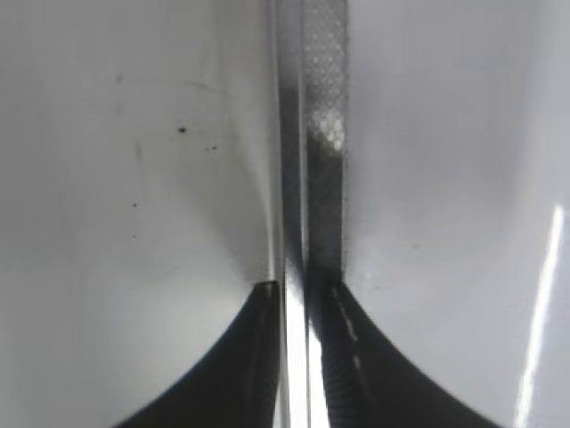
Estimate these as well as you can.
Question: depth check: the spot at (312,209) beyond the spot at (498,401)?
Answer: no

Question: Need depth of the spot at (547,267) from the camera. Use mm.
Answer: 132 mm

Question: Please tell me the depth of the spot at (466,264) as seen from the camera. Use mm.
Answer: 130 mm

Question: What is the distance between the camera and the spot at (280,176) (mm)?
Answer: 110 mm

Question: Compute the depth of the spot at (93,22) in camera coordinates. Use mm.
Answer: 102 mm

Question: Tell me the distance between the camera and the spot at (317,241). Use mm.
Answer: 114 mm

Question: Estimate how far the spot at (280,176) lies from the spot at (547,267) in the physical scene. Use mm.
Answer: 87 mm

